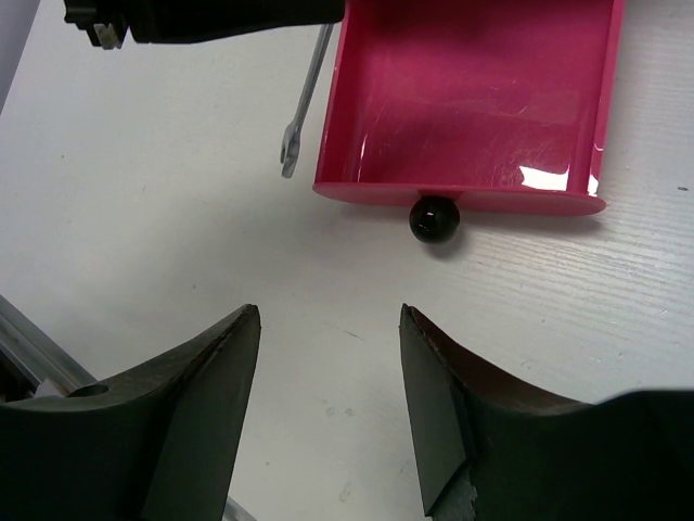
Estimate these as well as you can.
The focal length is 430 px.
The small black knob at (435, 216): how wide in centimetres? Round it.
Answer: Approx. 3 cm
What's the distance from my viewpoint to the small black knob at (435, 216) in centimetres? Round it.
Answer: Approx. 25 cm
